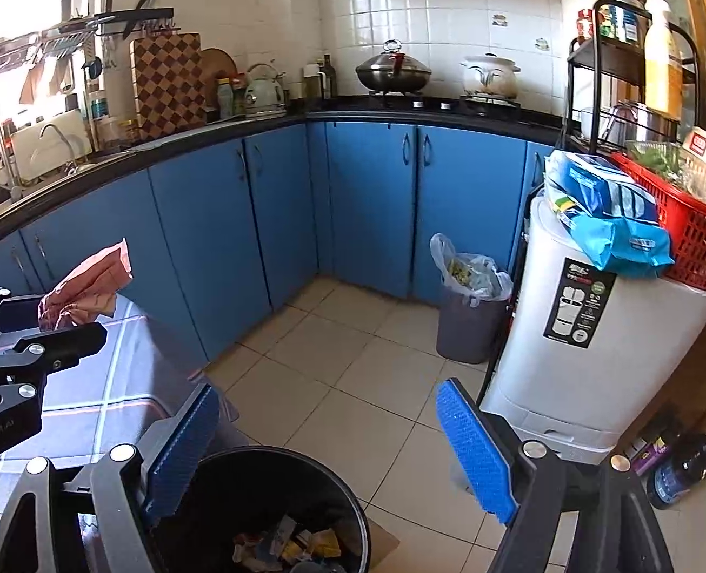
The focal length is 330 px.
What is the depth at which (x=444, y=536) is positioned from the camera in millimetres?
624

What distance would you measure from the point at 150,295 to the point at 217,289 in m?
0.262

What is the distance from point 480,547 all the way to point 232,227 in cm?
119.4

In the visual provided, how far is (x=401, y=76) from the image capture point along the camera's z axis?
111.0 cm

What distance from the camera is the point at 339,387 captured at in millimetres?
1060

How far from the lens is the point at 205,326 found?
1.033m

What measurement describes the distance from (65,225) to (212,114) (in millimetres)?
1044

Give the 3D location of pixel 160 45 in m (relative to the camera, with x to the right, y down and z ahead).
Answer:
(-0.698, -0.927, 0.845)

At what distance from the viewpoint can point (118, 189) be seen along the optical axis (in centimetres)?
64.2

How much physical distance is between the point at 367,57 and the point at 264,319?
1.415m

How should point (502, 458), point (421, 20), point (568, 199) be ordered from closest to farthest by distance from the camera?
point (502, 458) → point (568, 199) → point (421, 20)

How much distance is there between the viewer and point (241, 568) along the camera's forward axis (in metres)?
0.341

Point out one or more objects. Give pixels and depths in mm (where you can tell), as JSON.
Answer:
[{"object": "yellow bag", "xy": [307, 545], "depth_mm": 380}, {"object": "bin", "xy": [355, 523], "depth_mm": 267}, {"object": "red basket", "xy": [680, 226]}, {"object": "white appliance", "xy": [593, 339], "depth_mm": 391}, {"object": "plastic liner", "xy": [488, 282], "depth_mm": 991}]

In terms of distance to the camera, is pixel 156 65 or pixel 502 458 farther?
pixel 156 65

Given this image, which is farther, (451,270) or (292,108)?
(292,108)

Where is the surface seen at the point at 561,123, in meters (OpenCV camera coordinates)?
(0.950, -0.730, 1.147)

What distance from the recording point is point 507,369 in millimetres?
549

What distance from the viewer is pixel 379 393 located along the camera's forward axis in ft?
3.405
